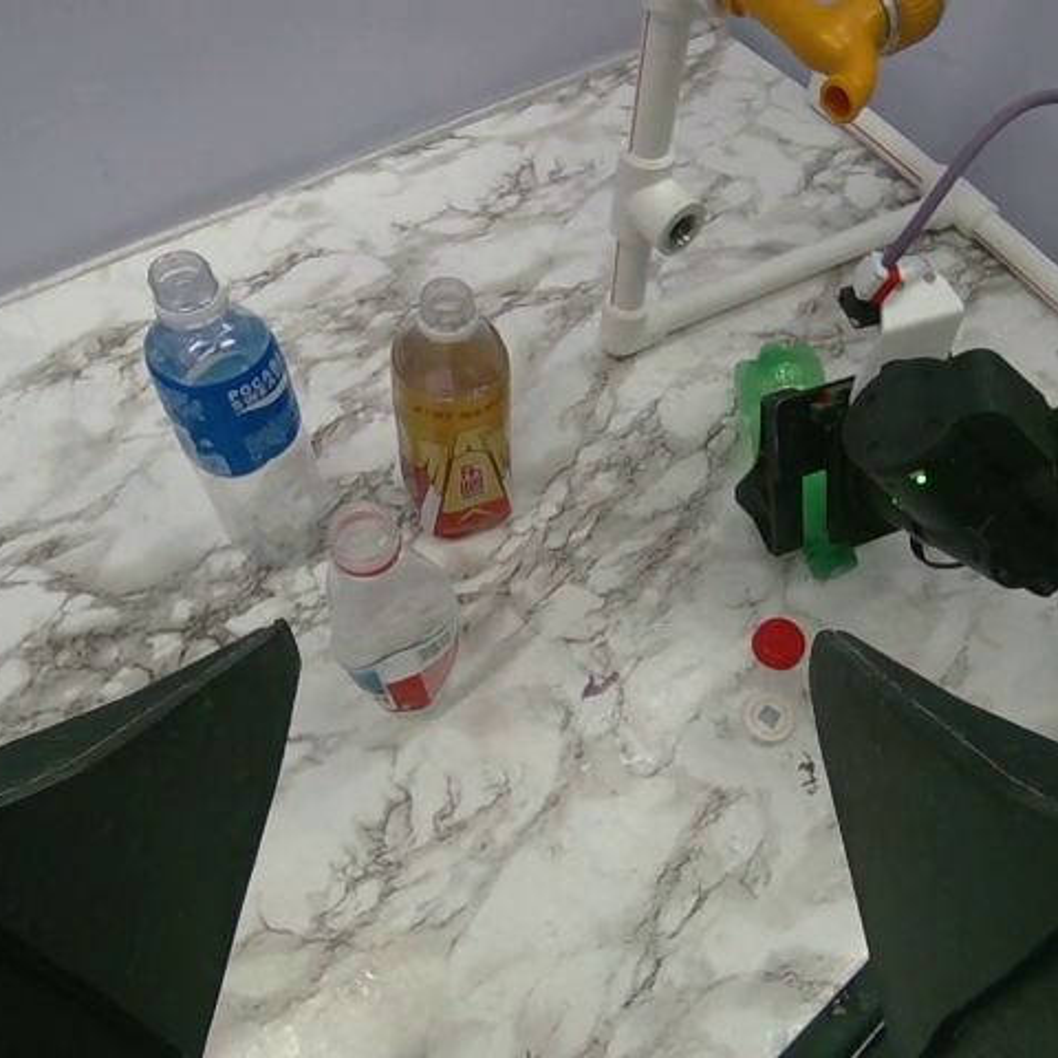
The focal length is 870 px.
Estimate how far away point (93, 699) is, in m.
0.489
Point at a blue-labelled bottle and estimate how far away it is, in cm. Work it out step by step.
Position in the image: (214, 358)
Endpoints: (174, 432), (292, 382)
Span in pixels = √((292 − 174)² + (432 − 382)²) = 128 px
Actual span ≈ 6.3 cm
Depth = focal length × actual span ÷ span in pixels = 870 × 6.3 ÷ 128 = 42.8 cm
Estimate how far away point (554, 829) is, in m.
0.478
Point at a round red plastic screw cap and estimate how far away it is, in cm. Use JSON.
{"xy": [776, 644], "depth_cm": 54.2}
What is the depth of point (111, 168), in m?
0.631
